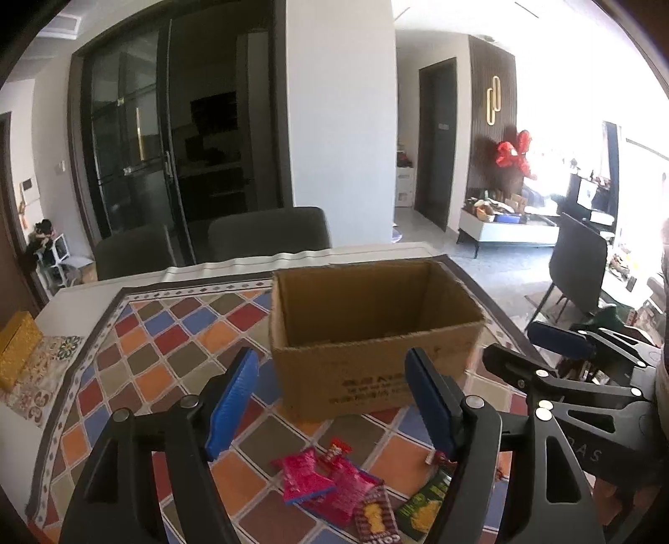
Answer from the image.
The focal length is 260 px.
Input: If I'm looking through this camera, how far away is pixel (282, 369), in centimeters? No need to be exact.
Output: approximately 24 cm
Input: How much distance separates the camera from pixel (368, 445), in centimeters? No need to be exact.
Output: approximately 28 cm
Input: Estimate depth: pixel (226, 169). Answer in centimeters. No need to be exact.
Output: approximately 286 cm
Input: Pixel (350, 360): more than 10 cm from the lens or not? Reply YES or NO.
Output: YES
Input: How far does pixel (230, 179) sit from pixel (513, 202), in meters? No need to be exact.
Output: approximately 3.35 m
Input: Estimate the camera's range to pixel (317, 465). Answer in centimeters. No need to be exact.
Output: approximately 25 cm
